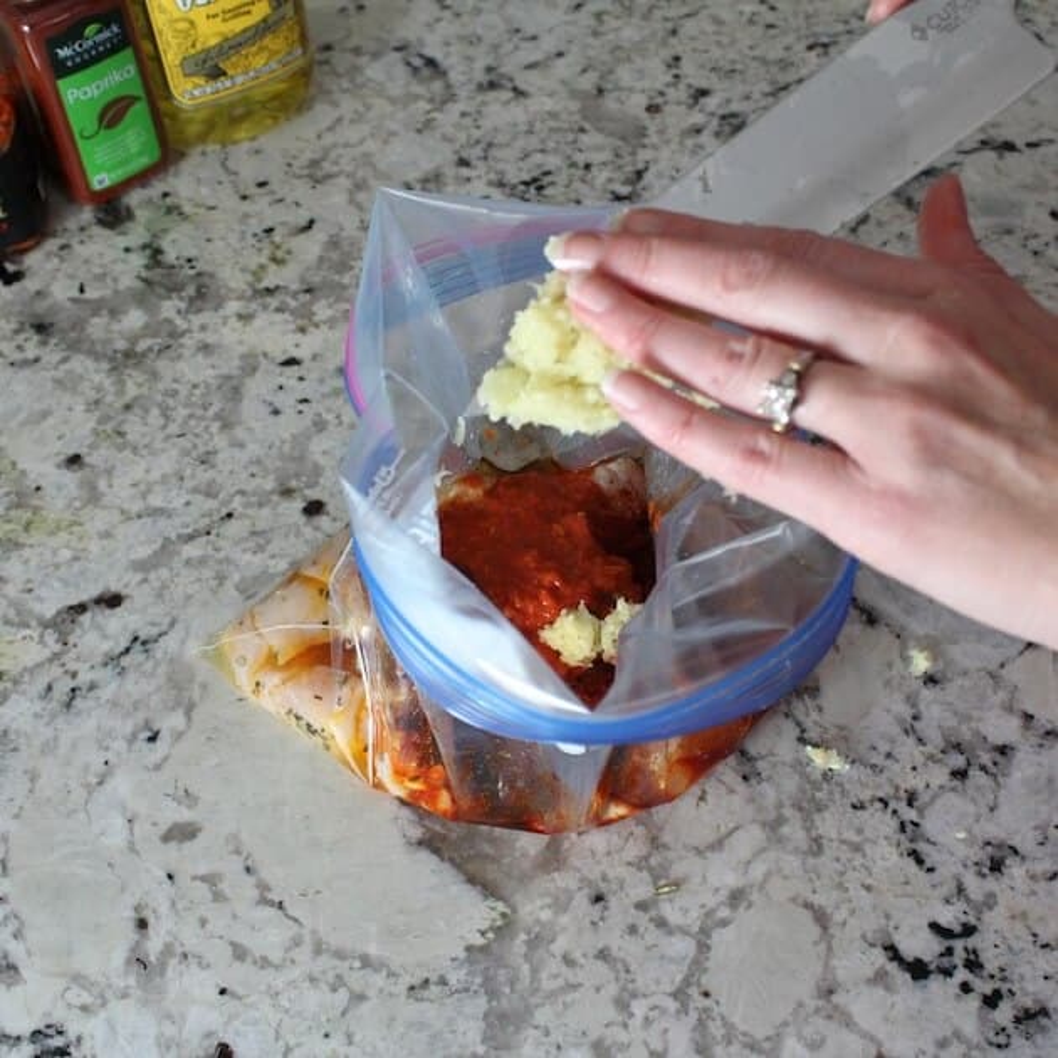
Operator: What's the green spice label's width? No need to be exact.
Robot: 3 centimetres
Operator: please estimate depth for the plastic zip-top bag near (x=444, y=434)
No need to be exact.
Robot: 60 centimetres
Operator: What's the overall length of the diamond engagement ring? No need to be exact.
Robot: 2 centimetres
